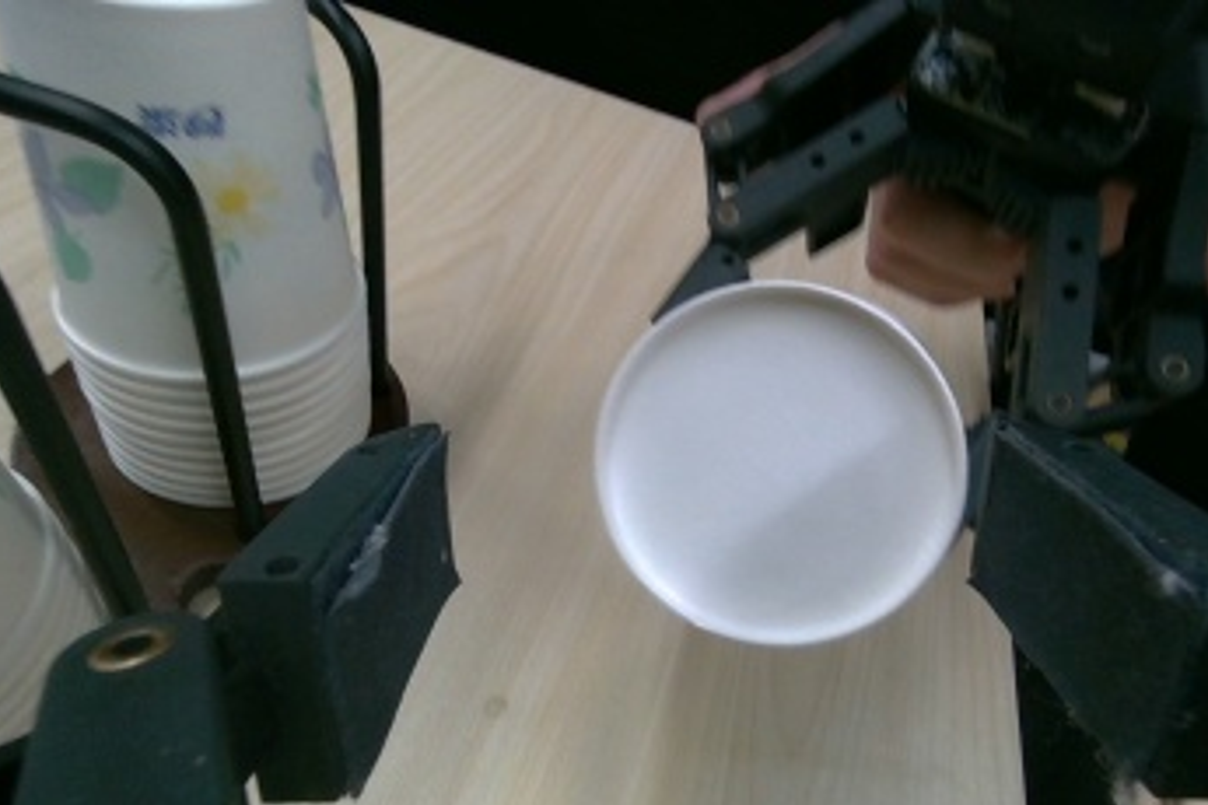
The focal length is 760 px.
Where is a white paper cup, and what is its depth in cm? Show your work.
Pixel: (782, 435)
Endpoints: (596, 462), (964, 462)
Size in the image = 964 - 596 = 368 px
True size ~ 5.4 cm
Depth = focal length * true size / size in the image = 760 * 5.4 / 368 = 11.2 cm
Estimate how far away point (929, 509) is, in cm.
10.7
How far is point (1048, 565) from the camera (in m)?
0.082
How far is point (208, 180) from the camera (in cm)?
15.0
